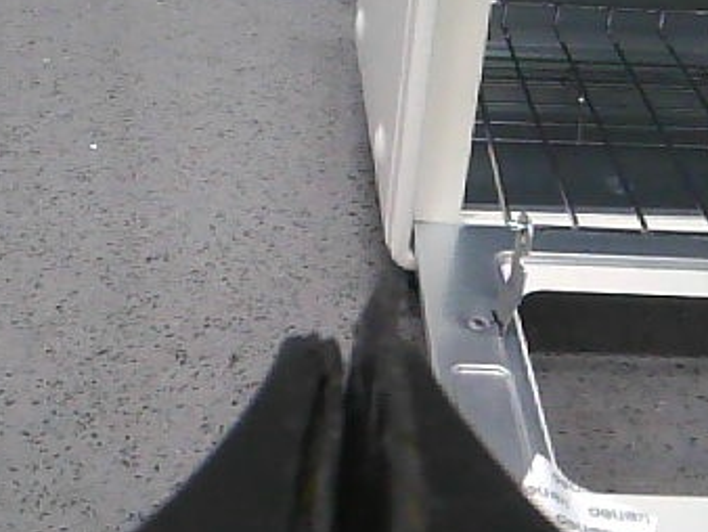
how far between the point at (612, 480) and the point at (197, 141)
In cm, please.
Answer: Around 26.5 cm, point to point.
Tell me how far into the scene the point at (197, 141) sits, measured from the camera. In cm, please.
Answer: Approximately 50.6 cm.
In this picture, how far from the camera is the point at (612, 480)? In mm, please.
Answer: Somewhere near 343 mm.
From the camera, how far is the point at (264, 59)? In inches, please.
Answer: The point at (264, 59) sits about 23.1 in away.
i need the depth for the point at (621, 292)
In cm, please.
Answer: Approximately 36.8 cm.
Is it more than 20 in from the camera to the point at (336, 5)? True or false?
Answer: True
